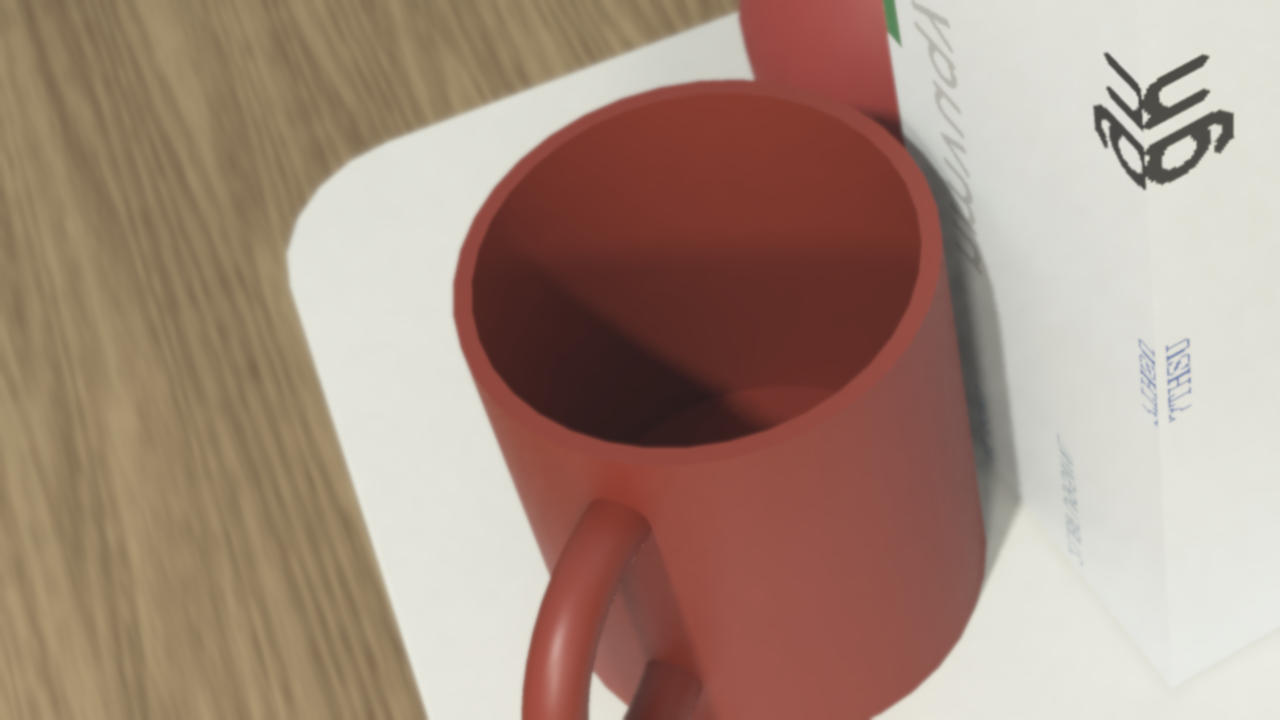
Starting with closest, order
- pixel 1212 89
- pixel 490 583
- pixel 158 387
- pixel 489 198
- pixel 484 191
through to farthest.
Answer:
pixel 1212 89
pixel 489 198
pixel 490 583
pixel 484 191
pixel 158 387

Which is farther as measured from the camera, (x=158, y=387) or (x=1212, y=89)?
(x=158, y=387)

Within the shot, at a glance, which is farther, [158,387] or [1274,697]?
[158,387]

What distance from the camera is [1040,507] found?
0.447m

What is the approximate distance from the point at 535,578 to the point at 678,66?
4.84 inches

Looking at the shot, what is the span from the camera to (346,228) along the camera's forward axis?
0.524 m

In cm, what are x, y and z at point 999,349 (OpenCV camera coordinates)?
(5.8, -0.2, 42.4)

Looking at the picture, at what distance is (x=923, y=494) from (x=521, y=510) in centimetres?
9.6

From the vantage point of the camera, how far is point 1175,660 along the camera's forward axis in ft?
1.384

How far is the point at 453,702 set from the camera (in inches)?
17.82

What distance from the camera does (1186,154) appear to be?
0.330 m

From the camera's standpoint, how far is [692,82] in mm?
417

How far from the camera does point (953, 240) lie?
41.8cm

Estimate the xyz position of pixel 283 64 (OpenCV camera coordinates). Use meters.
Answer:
(-0.137, -0.114, 1.017)

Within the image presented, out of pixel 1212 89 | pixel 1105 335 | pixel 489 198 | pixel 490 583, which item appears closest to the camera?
pixel 1212 89

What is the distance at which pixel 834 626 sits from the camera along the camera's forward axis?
1.349 feet

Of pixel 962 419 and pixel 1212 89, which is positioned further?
pixel 962 419

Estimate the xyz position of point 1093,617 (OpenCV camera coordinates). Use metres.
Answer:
(0.076, 0.043, 0.440)

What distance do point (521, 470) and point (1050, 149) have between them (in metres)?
0.096

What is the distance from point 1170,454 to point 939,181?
0.196ft

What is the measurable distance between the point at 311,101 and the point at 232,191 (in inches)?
1.94

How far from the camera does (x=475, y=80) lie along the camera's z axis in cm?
99.2

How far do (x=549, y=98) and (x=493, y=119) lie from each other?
1.2 centimetres
